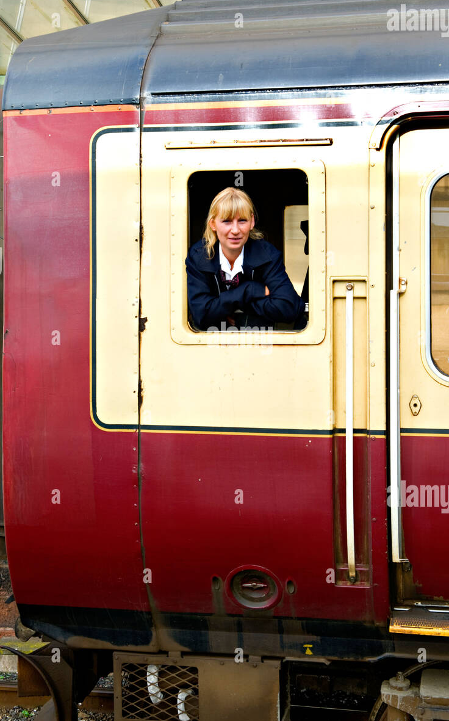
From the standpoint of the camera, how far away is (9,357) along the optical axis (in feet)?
10.3

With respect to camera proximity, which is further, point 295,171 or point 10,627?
point 10,627

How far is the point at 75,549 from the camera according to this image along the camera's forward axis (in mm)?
3082

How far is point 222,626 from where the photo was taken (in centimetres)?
308

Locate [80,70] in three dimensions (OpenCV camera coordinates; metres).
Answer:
(-0.63, -1.26, 3.12)

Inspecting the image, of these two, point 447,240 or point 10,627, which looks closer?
point 447,240

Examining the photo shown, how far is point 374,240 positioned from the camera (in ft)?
9.36

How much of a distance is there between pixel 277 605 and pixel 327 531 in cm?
41

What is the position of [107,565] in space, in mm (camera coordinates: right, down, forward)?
(-504, 884, 3064)

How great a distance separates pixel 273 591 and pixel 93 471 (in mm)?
918

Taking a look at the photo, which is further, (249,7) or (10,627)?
(10,627)

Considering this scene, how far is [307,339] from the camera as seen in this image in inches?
113

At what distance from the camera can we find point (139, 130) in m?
3.00

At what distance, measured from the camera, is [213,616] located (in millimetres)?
3072

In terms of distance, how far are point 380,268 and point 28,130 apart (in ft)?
5.37

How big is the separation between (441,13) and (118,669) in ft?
10.5

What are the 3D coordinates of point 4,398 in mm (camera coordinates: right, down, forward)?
(-965, 169, 3135)

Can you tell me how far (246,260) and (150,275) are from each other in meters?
0.44

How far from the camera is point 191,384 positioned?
2.96 m

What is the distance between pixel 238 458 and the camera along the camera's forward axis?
2908mm

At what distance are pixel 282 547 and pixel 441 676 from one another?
0.93 metres
